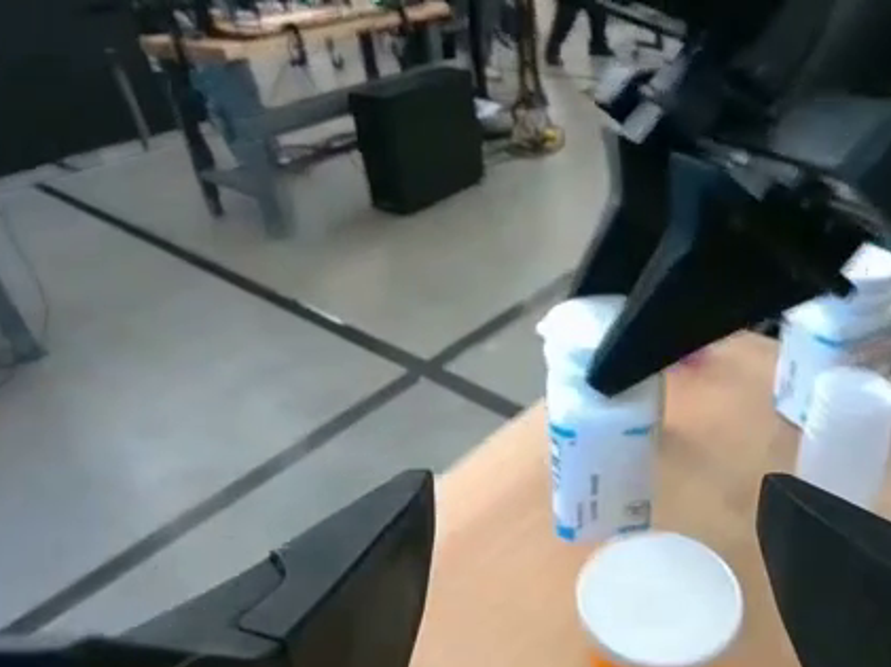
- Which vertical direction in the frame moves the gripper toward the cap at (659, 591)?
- Down.
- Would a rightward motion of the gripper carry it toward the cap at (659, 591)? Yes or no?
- Yes.
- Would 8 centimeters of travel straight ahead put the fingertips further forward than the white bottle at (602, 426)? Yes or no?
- No.
